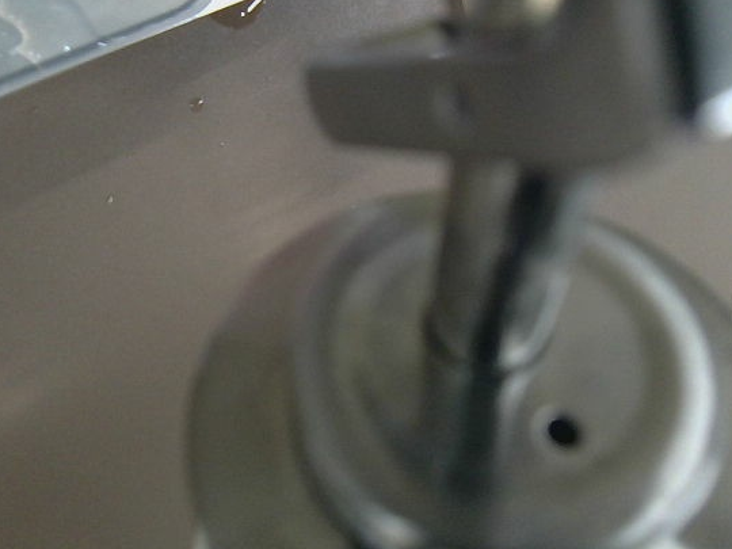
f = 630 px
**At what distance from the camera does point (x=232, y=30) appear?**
24.4cm

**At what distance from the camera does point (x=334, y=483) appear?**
10.6cm

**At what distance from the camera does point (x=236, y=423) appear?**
12.3cm

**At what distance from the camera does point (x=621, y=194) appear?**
44.6cm

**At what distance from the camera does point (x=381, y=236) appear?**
13.9cm

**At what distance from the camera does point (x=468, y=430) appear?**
11.0cm

